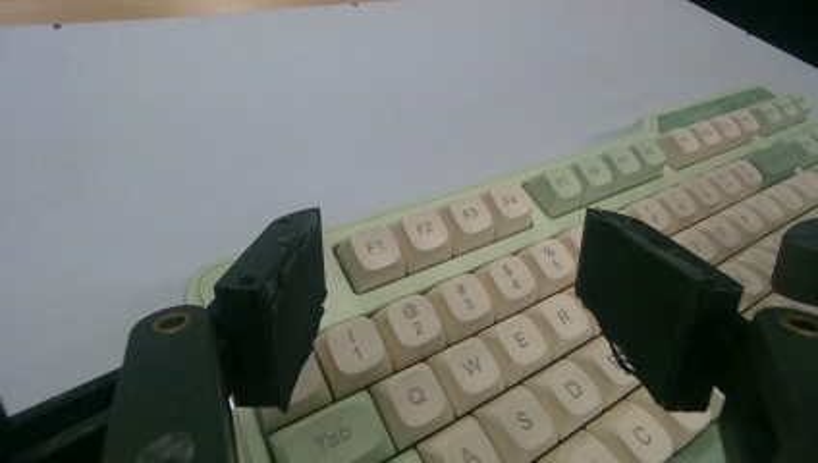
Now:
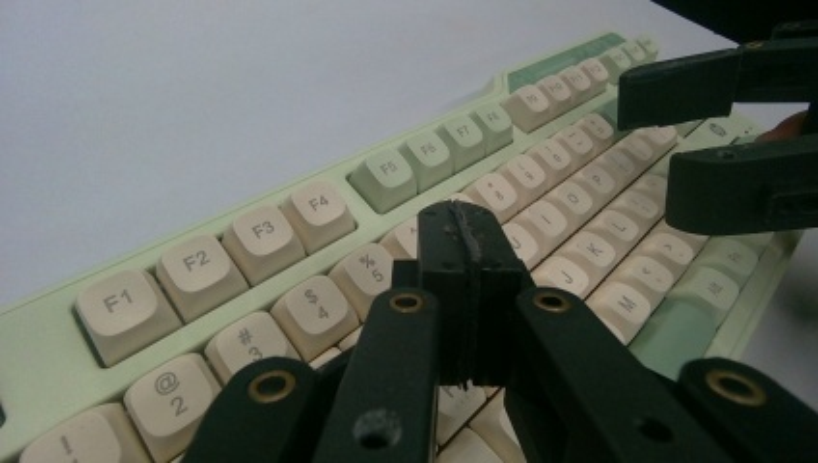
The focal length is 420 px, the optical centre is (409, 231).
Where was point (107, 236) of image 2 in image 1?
[321, 205]
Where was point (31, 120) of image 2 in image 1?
[266, 112]
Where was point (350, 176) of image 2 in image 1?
[526, 184]
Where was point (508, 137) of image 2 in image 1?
[659, 171]
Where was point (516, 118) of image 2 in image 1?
[668, 155]
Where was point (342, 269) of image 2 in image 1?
[529, 254]
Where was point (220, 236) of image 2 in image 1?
[440, 212]
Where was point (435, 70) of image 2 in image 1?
[577, 106]
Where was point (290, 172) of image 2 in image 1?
[456, 177]
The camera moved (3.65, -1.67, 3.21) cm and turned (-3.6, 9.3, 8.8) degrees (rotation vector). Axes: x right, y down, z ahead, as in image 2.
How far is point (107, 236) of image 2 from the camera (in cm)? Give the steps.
Match in image 1: (321, 205)
Lens distortion: small
Corrected for the turn = (321, 205) rotated by (3.6, -9.3, -8.8) degrees = (241, 196)
Disparity in x = 241 - 107 = 134 px
Pixels from centre = 241 - 409 = -168 px
Depth = (focal length * move right - pixels from centre * move ahead) / disparity = (420 * 3.65 - (-168) * 3.21) / 134 = (1533 - (-539.28)) / 134 = 2072.28 / 134 = 15.5 cm
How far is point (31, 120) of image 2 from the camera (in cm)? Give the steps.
Match in image 1: (266, 112)
Lens distortion: small
Corrected for the turn = (266, 112) rotated by (3.6, -9.3, -8.8) degrees = (160, 104)
Disparity in x = 160 - 31 = 129 px
Pixels from centre = 160 - 409 = -249 px
Depth = (focal length * move right - pixels from centre * move ahead) / disparity = (420 * 3.65 - (-249) * 3.21) / 129 = (1533 - (-799.29)) / 129 = 2332.29 / 129 = 18.1 cm
